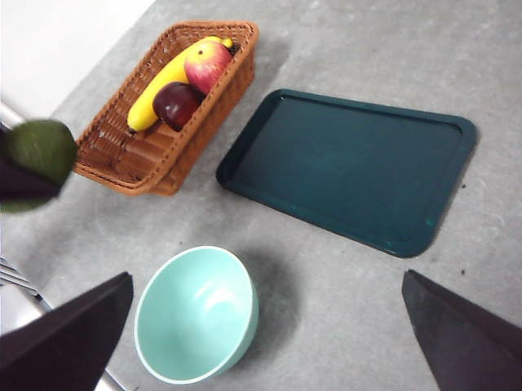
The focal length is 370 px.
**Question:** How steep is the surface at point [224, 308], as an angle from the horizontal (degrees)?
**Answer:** 4 deg

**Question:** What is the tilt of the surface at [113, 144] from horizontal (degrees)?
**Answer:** 61 deg

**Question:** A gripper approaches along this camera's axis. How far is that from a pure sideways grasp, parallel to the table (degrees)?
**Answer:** 51 deg

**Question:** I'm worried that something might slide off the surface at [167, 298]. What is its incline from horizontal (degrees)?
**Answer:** 64 deg

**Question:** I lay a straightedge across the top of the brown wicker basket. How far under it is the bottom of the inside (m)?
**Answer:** 0.053 metres

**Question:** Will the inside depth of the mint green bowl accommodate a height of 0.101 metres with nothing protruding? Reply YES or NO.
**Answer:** NO

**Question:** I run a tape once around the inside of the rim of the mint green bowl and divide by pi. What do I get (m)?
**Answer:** 0.114 metres

